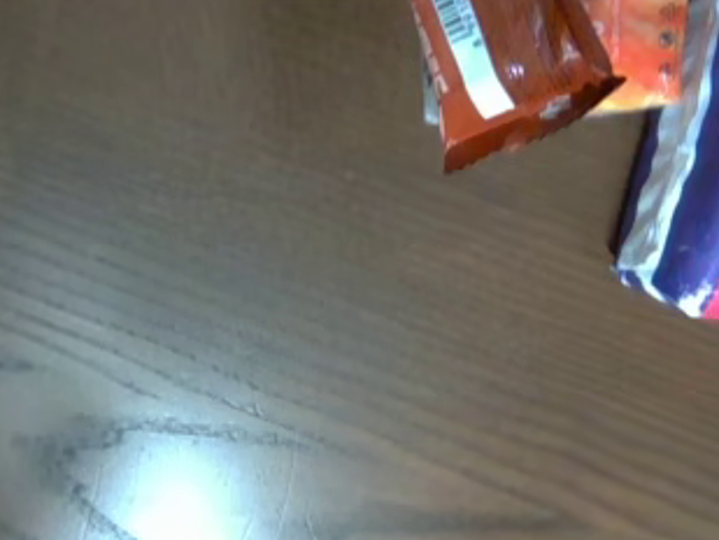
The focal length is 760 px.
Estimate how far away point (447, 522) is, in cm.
29.9
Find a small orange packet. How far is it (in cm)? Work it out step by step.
Position in the image: (515, 50)
Edges: (426, 59), (590, 23)
Span in the image = sqrt((590 - 426)**2 + (59 - 23)**2) = 168 px
True span ~ 4.3 cm
Distance = focal length * true span / span in the image = 760 * 4.3 / 168 = 19.5 cm
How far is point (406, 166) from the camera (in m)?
0.256
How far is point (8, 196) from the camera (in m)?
0.258
